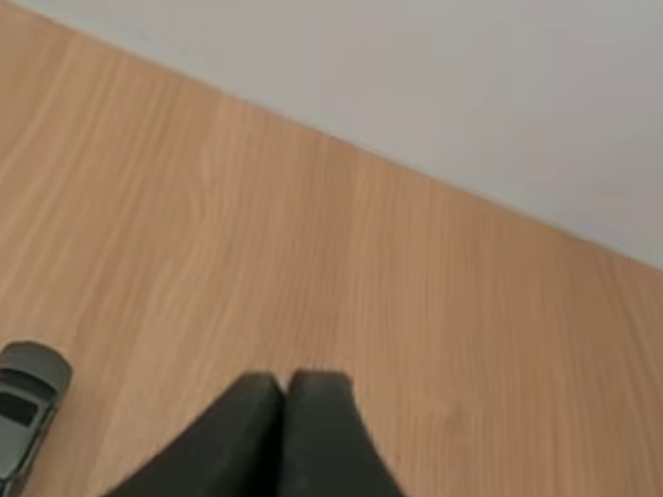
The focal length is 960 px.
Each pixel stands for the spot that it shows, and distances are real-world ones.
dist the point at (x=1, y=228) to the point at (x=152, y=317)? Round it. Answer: Straight line: 0.07 meters.
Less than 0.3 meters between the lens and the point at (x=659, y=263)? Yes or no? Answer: no
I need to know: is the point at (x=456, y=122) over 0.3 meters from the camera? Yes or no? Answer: yes
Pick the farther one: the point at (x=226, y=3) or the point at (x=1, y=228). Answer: The point at (x=226, y=3), it's more distant.
